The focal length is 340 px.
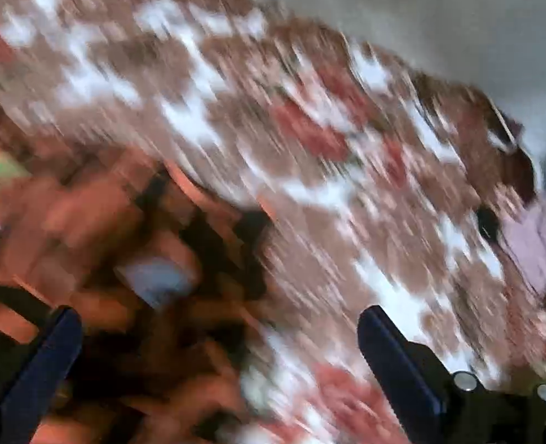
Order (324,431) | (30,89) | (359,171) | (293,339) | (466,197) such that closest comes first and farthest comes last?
(324,431)
(293,339)
(30,89)
(359,171)
(466,197)

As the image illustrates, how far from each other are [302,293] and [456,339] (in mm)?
240

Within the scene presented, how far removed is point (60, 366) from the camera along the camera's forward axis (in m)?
0.08

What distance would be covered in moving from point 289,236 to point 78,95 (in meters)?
0.32

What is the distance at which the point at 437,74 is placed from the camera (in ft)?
2.43

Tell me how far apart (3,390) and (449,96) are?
913mm

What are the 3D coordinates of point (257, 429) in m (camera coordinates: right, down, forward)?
(-0.007, 0.156, 0.221)

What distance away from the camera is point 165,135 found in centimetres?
38.0

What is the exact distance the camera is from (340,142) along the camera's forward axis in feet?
1.73

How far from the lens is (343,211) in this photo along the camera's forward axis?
1.399ft

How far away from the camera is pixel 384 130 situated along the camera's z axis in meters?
0.60

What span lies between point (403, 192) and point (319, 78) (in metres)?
0.27

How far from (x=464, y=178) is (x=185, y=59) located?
1.963 ft

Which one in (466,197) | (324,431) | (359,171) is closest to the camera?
(324,431)

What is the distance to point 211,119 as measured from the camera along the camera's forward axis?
0.43 meters

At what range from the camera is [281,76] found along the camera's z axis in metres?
0.58

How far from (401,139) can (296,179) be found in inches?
11.94

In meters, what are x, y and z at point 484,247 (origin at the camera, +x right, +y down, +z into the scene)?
(0.410, 0.048, 0.560)

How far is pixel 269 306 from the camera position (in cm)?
29.4

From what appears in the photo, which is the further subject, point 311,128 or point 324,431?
point 311,128

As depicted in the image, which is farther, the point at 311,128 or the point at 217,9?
the point at 217,9

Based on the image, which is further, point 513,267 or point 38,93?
point 513,267

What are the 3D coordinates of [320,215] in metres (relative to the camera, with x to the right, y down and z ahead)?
(0.057, -0.008, 0.405)
